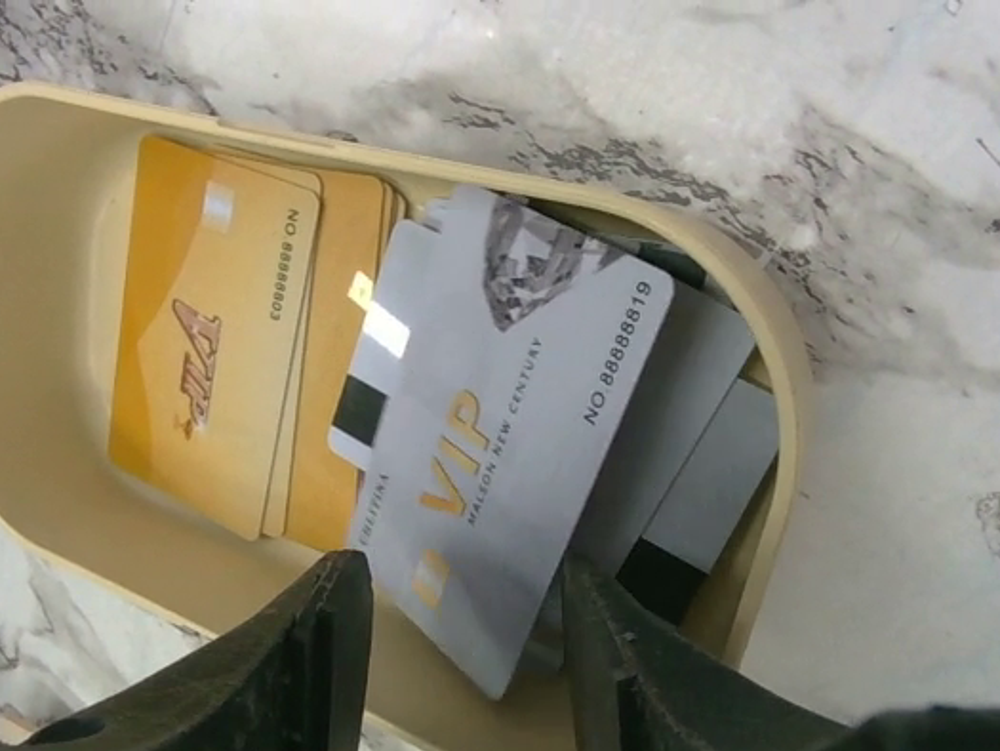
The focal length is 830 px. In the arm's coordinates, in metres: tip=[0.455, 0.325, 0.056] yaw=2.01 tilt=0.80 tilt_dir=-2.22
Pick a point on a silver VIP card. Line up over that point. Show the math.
Silver VIP card: at (520, 420)
Spot straight below the gripper: (494, 548)
Gap right in the picture ≈ 0.005 m
Gap up in the picture ≈ 0.024 m
Picture right, in the arm's axes = (cos(yaw), sin(yaw)) = (cos(2.01), sin(2.01)) = (-0.425, 0.905)
Picture up, in the arm's axes = (-sin(yaw), cos(yaw)) = (-0.905, -0.425)
Move = gap right × picture right + gap up × picture up = 0.005 × (-0.425, 0.905) + 0.024 × (-0.905, -0.425) = (-0.024, -0.006) m
New position = tip + move = (0.455, 0.325) + (-0.024, -0.006) = (0.431, 0.319) m
Length of the move = √((-0.024)² + (-0.006)²) = 0.025 m
Lined up before the move (within 0.02 m)? 0.025 ≥ 0.02, so no
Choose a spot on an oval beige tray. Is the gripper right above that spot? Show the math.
Oval beige tray: at (23, 380)
Spot straight below the gripper: (494, 548)
Gap right in the picture ≈ -0.129 m
Gap up in the picture ≈ 0.030 m
Picture right, in the arm's axes = (cos(yaw), sin(yaw)) = (cos(2.01), sin(2.01)) = (-0.425, 0.905)
Picture up, in the arm's axes = (-sin(yaw), cos(yaw)) = (-0.905, -0.425)
Move = gap right × picture right + gap up × picture up = -0.129 × (-0.425, 0.905) + 0.030 × (-0.905, -0.425) = (0.028, -0.129) m
New position = tip + move = (0.455, 0.325) + (0.028, -0.129) = (0.483, 0.196) m
Length of the move = √(0.028² + (-0.129)²) = 0.132 m
Lined up (within 0.02 m)? 0.132 ≥ 0.02, so no
